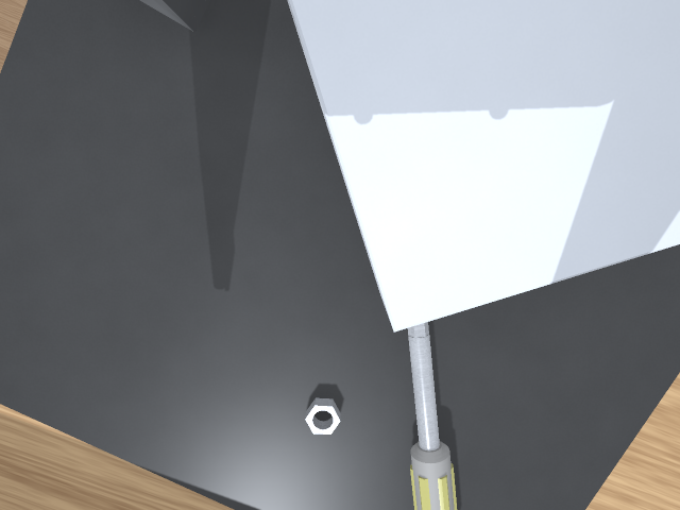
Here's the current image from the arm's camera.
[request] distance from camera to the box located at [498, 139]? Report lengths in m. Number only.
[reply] 0.131
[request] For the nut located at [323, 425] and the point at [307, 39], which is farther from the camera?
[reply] nut located at [323, 425]
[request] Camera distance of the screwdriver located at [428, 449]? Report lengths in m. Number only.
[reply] 0.187
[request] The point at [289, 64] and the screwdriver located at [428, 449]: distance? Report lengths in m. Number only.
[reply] 0.162
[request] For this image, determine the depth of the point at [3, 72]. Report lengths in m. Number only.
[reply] 0.173
